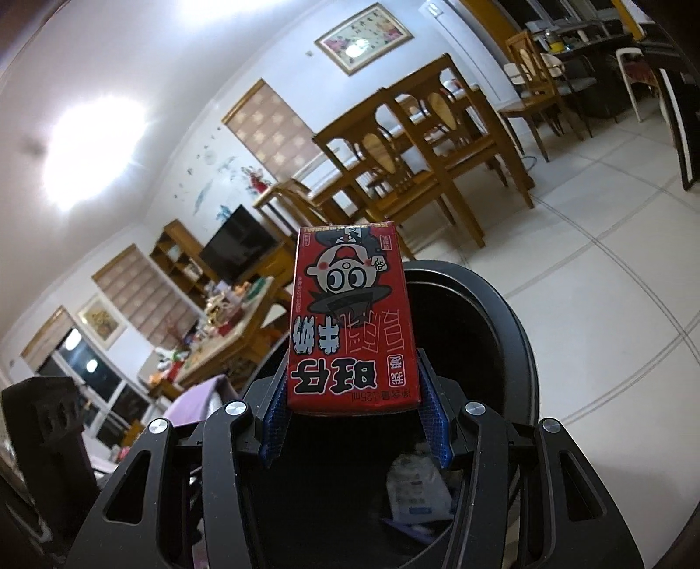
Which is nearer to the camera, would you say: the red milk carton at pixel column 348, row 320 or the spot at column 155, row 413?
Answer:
That would be the red milk carton at pixel column 348, row 320.
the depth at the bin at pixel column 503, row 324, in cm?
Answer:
The camera is 13.1 cm from the bin at pixel column 503, row 324.
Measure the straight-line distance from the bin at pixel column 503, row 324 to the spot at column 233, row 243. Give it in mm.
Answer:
~3916 mm
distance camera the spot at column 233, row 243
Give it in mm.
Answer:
It's roughly 3552 mm from the lens.
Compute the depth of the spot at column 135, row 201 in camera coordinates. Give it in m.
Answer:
Around 3.252 m.
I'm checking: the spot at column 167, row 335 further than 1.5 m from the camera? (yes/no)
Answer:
yes
